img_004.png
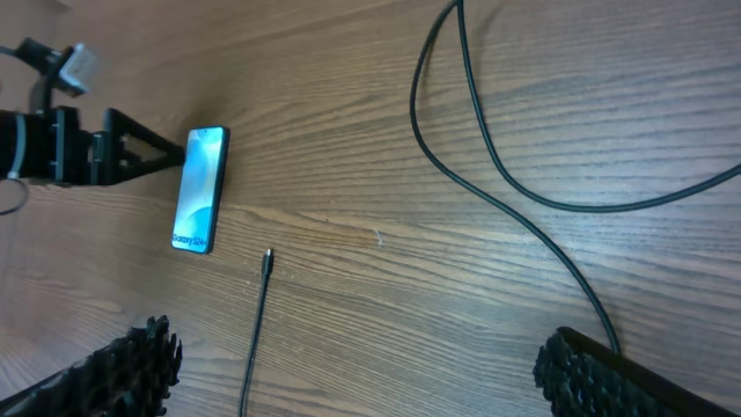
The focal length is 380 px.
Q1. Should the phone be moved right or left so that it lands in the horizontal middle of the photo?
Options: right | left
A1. right

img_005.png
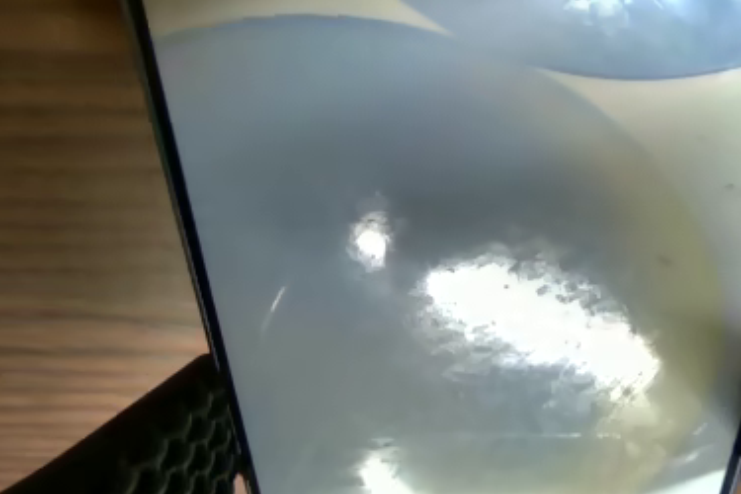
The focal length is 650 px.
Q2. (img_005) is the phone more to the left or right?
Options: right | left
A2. right

